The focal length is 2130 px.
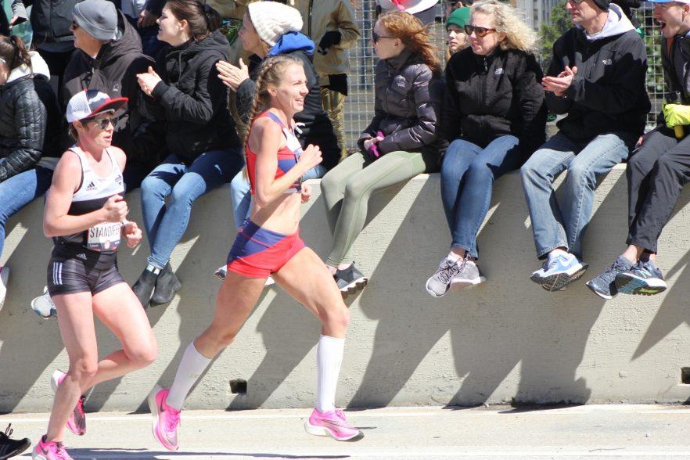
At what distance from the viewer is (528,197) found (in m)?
13.2

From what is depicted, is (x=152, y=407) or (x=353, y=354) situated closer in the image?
(x=152, y=407)

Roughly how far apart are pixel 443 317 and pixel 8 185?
3.37m

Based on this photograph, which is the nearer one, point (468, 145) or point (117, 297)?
point (117, 297)

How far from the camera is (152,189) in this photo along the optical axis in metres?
14.6

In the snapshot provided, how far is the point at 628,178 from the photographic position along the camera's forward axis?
13.0m

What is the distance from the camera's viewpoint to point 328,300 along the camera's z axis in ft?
38.6

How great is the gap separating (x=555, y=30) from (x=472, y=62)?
7.88m

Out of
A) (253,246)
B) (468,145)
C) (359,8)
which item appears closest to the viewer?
(253,246)

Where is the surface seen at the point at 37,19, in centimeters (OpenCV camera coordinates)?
(-260, -178, 1794)

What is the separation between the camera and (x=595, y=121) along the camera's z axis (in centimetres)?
1358

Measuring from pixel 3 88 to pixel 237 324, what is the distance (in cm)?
426

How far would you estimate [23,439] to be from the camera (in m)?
12.4

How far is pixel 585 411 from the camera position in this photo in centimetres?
1352

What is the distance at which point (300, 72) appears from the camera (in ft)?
38.9

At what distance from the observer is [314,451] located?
40.6ft

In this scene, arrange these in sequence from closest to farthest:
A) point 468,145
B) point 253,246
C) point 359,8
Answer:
1. point 253,246
2. point 468,145
3. point 359,8

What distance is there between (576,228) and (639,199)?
20.7 inches

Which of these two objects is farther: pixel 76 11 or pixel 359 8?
pixel 359 8

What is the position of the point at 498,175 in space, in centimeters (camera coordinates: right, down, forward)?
(99, -35, 1369)

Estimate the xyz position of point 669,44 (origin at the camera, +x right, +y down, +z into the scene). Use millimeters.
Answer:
(2050, -1174, 13441)

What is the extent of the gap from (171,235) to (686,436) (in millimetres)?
4082

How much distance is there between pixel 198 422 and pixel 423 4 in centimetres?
445
